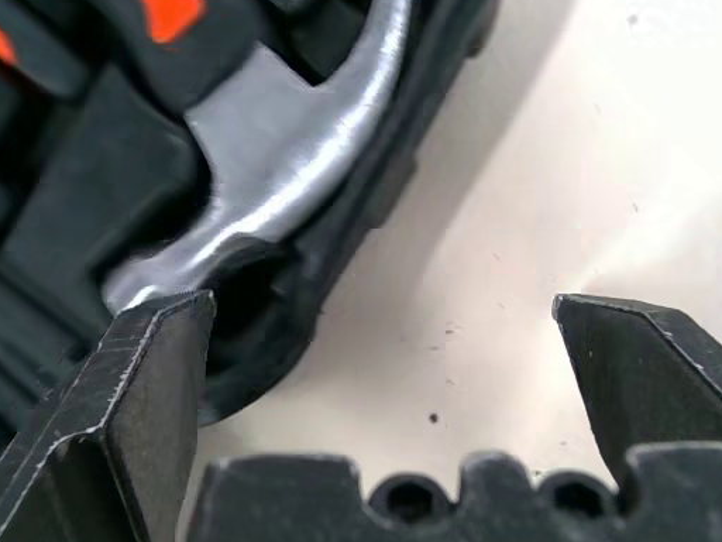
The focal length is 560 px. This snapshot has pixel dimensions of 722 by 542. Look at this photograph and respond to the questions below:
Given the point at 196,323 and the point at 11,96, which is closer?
the point at 196,323

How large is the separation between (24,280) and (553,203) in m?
0.12

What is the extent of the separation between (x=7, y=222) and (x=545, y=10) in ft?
0.44

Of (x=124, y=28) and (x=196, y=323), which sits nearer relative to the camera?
(x=196, y=323)

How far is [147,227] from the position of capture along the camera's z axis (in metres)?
0.13

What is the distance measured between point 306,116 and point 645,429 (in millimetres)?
85

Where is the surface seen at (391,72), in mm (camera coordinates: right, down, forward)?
(6, -41, 116)

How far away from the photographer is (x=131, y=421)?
6.4cm

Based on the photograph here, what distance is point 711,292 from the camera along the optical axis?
0.12 metres

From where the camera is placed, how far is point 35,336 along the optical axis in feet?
0.41

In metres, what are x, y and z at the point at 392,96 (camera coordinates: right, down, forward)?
(0.007, -0.037, 0.118)

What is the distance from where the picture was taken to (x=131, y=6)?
123 mm

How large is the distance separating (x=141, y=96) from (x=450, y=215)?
3.01 inches

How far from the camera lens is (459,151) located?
129mm

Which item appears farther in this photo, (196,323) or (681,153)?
(681,153)

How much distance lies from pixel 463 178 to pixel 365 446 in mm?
65

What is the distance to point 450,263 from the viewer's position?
4.99 inches

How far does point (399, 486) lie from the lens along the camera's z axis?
0.05 meters

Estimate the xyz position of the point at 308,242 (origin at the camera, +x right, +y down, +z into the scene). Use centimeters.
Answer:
(-1.1, -0.6, 12.1)

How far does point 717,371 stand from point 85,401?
0.07m

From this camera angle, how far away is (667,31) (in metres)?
0.12
